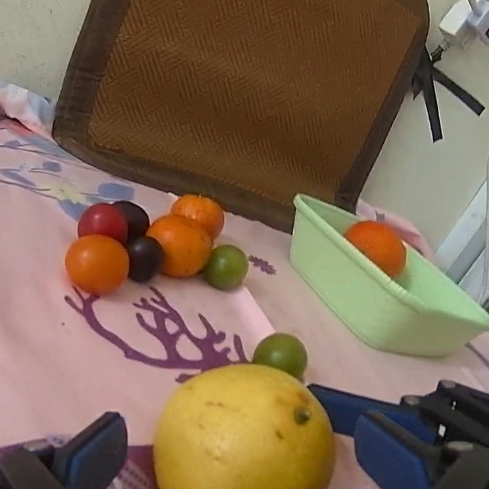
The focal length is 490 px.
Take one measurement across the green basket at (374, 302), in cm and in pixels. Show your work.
Actual size ≈ 19.0 cm
Edge pixels: (292, 203), (452, 352)
Size in the image = √((452 − 292)² + (352 − 203)²) = 219 px
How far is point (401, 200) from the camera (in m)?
0.70
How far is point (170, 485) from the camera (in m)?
0.15
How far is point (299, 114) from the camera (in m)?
0.53
